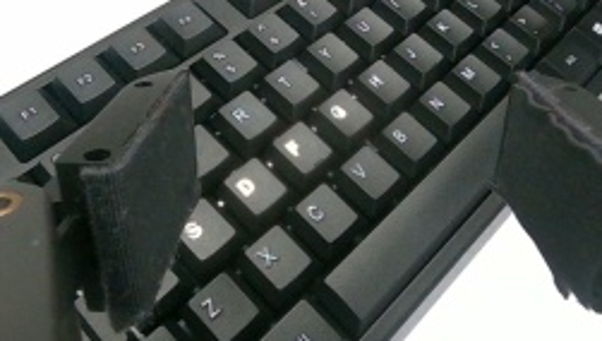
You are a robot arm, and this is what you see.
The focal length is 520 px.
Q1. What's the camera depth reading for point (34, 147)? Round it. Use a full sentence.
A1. Looking through the camera, point (34, 147) is about 0.15 m away.

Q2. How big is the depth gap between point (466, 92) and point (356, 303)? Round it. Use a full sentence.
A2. Depth-wise, point (466, 92) exceeds point (356, 303) by 0.04 m.

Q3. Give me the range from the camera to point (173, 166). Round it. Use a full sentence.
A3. From where the picture was taken, point (173, 166) is about 0.10 m away.

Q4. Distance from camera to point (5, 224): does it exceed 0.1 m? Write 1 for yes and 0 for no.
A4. 0

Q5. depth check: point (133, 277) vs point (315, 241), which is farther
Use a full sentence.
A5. Checking point (133, 277) against point (315, 241), the farther from the camera turns out to be point (315, 241).

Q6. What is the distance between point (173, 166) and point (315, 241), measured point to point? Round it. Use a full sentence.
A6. The Euclidean distance from point (173, 166) to point (315, 241) measures 0.06 m.

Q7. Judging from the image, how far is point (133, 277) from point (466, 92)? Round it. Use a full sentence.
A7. A string stretched from point (133, 277) to point (466, 92) would measure 0.13 m.

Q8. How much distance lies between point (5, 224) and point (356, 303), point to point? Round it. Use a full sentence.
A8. A string stretched from point (5, 224) to point (356, 303) would measure 0.09 m.

